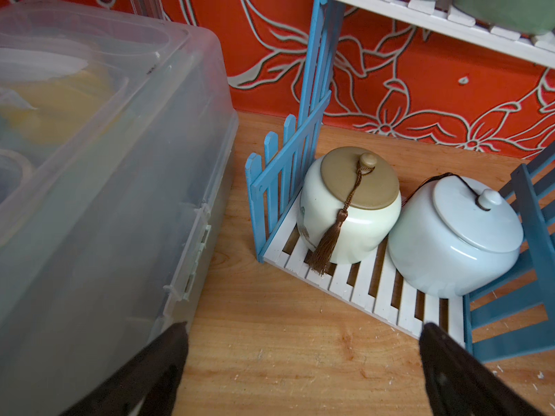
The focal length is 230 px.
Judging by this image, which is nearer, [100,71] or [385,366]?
[100,71]

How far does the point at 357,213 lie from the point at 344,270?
0.338 feet

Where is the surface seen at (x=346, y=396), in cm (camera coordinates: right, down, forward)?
(7.6, 19.0, 25.1)

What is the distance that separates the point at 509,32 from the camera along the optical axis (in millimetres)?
148

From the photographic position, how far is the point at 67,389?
0.137 m

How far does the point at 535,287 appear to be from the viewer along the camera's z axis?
205mm

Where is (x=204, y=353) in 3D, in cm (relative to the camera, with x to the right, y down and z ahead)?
(-7.8, 14.9, 27.0)

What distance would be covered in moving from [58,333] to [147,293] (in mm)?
60

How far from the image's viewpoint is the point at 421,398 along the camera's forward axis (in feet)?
0.822

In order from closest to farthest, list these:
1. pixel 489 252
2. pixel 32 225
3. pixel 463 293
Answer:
pixel 32 225 → pixel 489 252 → pixel 463 293

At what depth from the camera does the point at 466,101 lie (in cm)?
46.4

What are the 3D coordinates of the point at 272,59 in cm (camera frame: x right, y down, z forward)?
(-0.9, -28.0, 46.5)

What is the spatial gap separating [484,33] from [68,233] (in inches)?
11.30

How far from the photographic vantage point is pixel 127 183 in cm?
16.2

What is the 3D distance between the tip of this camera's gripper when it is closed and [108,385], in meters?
0.062

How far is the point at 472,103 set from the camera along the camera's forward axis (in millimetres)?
466

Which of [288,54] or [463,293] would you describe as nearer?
[463,293]

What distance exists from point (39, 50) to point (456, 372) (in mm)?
295

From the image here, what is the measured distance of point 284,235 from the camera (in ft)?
1.126

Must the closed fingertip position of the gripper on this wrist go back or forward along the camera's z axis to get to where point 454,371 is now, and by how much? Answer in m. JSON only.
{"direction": "back", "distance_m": 0.031}

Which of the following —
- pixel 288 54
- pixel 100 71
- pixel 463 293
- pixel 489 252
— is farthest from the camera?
pixel 288 54

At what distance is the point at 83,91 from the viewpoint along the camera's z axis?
17.8cm

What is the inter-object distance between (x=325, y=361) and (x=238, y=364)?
0.319 feet

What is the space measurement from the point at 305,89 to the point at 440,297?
305 millimetres

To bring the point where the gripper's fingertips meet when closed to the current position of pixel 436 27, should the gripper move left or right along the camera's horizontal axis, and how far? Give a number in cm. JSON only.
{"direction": "right", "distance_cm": 11.2}

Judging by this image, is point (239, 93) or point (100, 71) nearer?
point (100, 71)

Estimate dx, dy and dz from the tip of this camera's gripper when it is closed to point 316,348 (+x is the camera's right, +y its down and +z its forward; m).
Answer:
(0.038, 0.107, 0.180)
